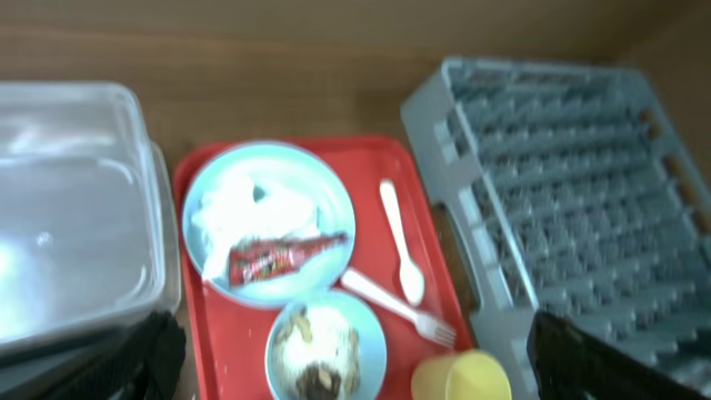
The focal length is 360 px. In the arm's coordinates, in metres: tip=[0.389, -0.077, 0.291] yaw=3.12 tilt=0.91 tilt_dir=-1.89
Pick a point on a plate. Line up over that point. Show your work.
Plate: at (272, 161)
Spot straight below the gripper: (248, 345)
Offset right in the picture ≈ 0.003 m
Offset up in the picture ≈ 0.201 m
Picture right, in the arm's axes = (cos(yaw), sin(yaw)) = (cos(3.12), sin(3.12)) = (-1.000, 0.022)
Picture up, in the arm's axes = (-sin(yaw), cos(yaw)) = (-0.022, -1.000)
Move = offset right * picture right + offset up * picture up = 0.003 * (-1.000, 0.022) + 0.201 * (-0.022, -1.000) = (-0.007, -0.201) m
Goal = tip + move = (0.389, -0.077) + (-0.007, -0.201) = (0.382, -0.278) m
Distance to move = sqrt((-0.007)^2 + (-0.201)^2) = 0.201 m
Lined up before the move (within 0.02 m)? 0.201 >= 0.02, so no
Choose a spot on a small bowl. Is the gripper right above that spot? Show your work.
Small bowl: at (359, 316)
Spot straight below the gripper: (248, 345)
Offset right in the picture ≈ 0.110 m
Offset up in the picture ≈ 0.031 m
Picture right, in the arm's axes = (cos(yaw), sin(yaw)) = (cos(3.12), sin(3.12)) = (-1.000, 0.022)
Picture up, in the arm's axes = (-sin(yaw), cos(yaw)) = (-0.022, -1.000)
Move = offset right * picture right + offset up * picture up = 0.110 * (-1.000, 0.022) + 0.031 * (-0.022, -1.000) = (-0.111, -0.029) m
Goal = tip + move = (0.389, -0.077) + (-0.111, -0.029) = (0.278, -0.106) m
Distance to move = sqrt((-0.111)^2 + (-0.029)^2) = 0.115 m
Lined up (within 0.02 m)? 0.115 >= 0.02, so no
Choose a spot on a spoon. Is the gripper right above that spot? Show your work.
Spoon: at (411, 273)
Spot straight below the gripper: (248, 345)
Offset right in the picture ≈ 0.183 m
Offset up in the picture ≈ 0.085 m
Picture right, in the arm's axes = (cos(yaw), sin(yaw)) = (cos(3.12), sin(3.12)) = (-1.000, 0.022)
Picture up, in the arm's axes = (-sin(yaw), cos(yaw)) = (-0.022, -1.000)
Move = offset right * picture right + offset up * picture up = 0.183 * (-1.000, 0.022) + 0.085 * (-0.022, -1.000) = (-0.185, -0.081) m
Goal = tip + move = (0.389, -0.077) + (-0.185, -0.081) = (0.204, -0.158) m
Distance to move = sqrt((-0.185)^2 + (-0.081)^2) = 0.202 m
Lined up (within 0.02 m)? 0.202 >= 0.02, so no
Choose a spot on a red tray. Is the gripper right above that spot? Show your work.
Red tray: at (367, 159)
Spot straight below the gripper: (248, 345)
Offset right in the picture ≈ 0.128 m
Offset up in the picture ≈ 0.237 m
Picture right, in the arm's axes = (cos(yaw), sin(yaw)) = (cos(3.12), sin(3.12)) = (-1.000, 0.022)
Picture up, in the arm's axes = (-sin(yaw), cos(yaw)) = (-0.022, -1.000)
Move = offset right * picture right + offset up * picture up = 0.128 * (-1.000, 0.022) + 0.237 * (-0.022, -1.000) = (-0.133, -0.234) m
Goal = tip + move = (0.389, -0.077) + (-0.133, -0.234) = (0.256, -0.311) m
Distance to move = sqrt((-0.133)^2 + (-0.234)^2) = 0.269 m
Lined up (within 0.02 m)? 0.269 >= 0.02, so no
